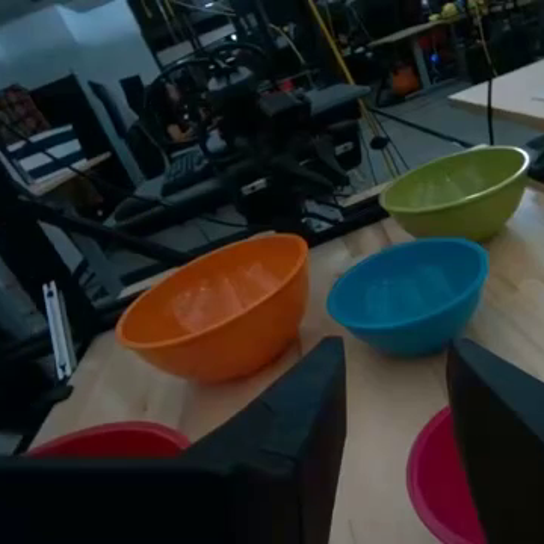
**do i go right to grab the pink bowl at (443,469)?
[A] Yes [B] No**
[A]

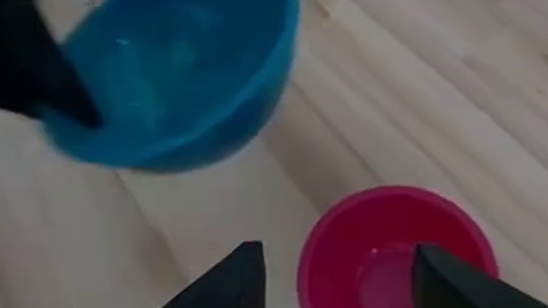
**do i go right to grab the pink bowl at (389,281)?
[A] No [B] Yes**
[B]

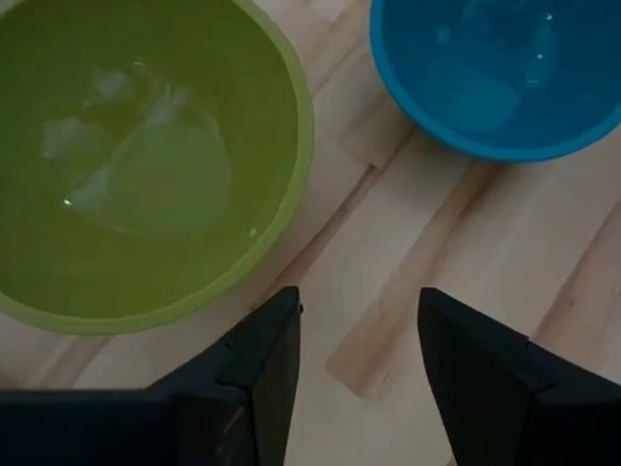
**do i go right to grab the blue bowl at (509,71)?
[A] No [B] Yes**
[B]

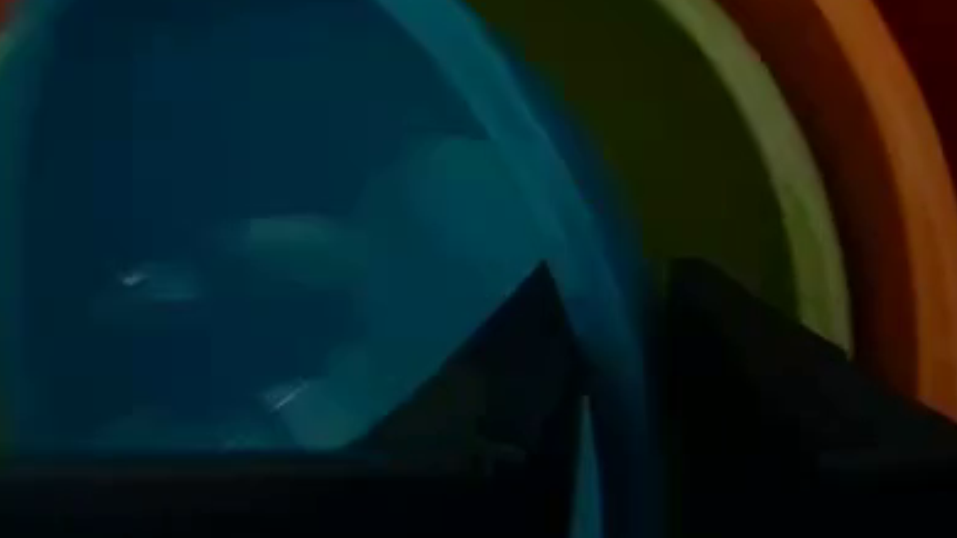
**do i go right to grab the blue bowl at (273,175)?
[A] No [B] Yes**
[A]

